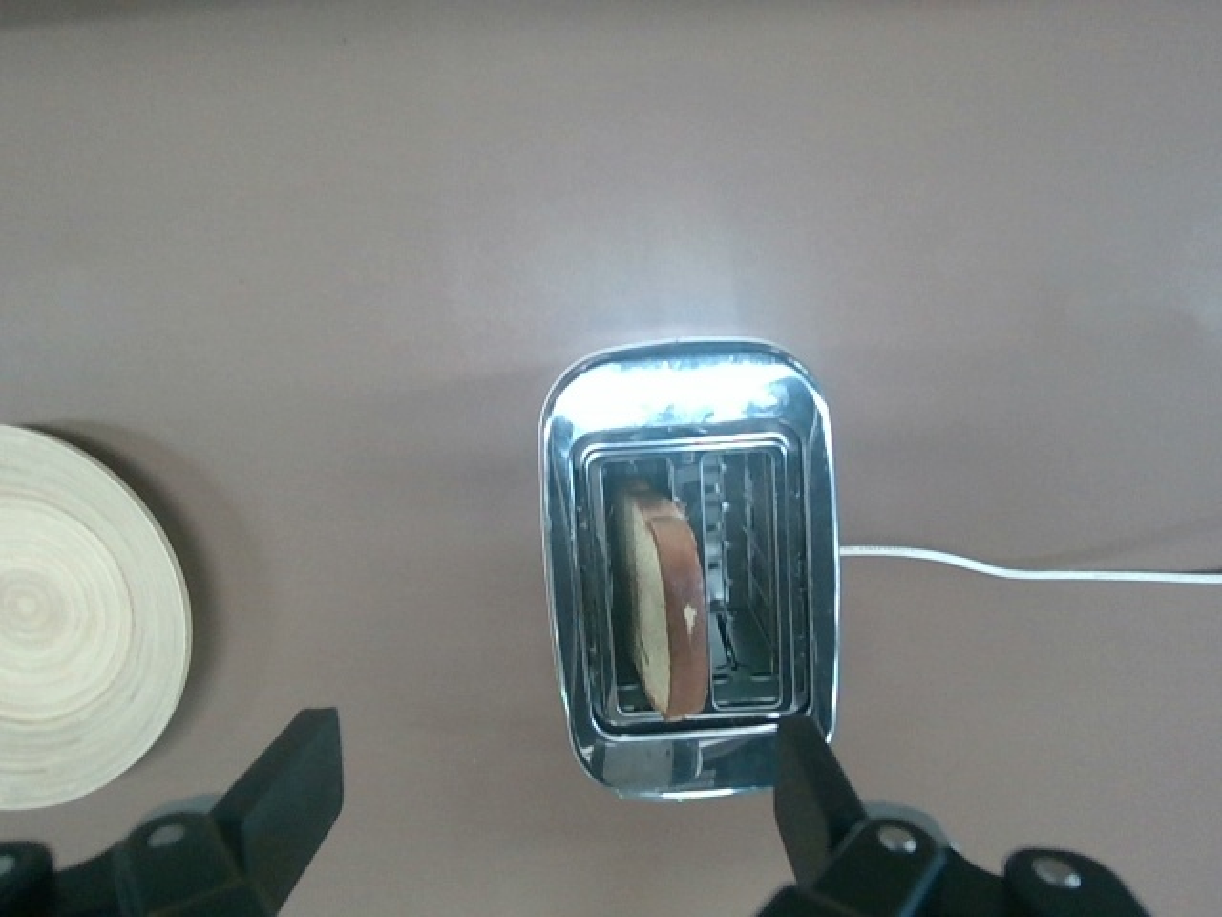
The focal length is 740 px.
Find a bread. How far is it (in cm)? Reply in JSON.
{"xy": [659, 553], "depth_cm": 34.3}
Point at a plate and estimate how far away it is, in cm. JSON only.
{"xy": [96, 606], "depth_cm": 58.3}
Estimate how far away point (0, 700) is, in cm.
59.6
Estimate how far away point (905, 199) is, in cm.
53.5
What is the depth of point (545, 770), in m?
0.600
